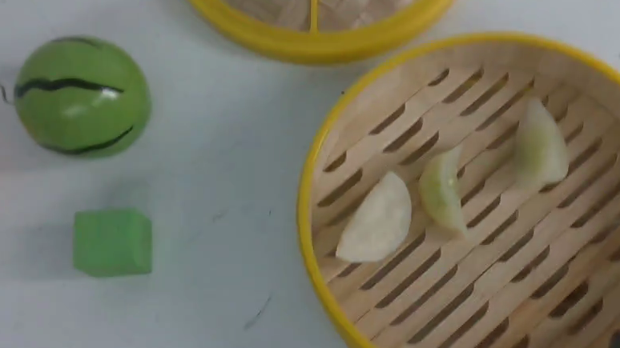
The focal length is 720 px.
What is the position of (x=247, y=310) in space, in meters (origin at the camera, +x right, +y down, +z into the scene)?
(-0.039, 0.085, 0.452)

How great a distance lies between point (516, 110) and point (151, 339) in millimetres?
267

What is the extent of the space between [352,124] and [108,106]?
0.144 m

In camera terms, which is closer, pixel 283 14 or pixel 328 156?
pixel 328 156

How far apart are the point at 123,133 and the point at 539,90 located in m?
0.258

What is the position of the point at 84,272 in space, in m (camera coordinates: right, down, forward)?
(-0.134, 0.059, 0.447)

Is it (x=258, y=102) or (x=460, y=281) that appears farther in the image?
(x=258, y=102)

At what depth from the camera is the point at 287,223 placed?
0.468 m

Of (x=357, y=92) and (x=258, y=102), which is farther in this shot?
(x=258, y=102)

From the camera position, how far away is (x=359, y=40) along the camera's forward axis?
1.589ft

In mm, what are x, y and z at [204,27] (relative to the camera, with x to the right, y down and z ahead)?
(-73, -103, 523)

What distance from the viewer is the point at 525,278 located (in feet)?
1.357

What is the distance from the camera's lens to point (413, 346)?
406mm

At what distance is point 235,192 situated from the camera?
0.479 m

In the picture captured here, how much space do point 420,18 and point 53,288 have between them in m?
0.295

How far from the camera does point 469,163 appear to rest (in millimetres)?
440

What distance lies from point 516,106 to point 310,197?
0.474 feet

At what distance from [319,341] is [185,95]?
0.192m

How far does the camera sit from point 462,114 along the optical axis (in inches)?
17.86

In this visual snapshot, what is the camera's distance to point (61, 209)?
487 millimetres

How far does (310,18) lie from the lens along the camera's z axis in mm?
490
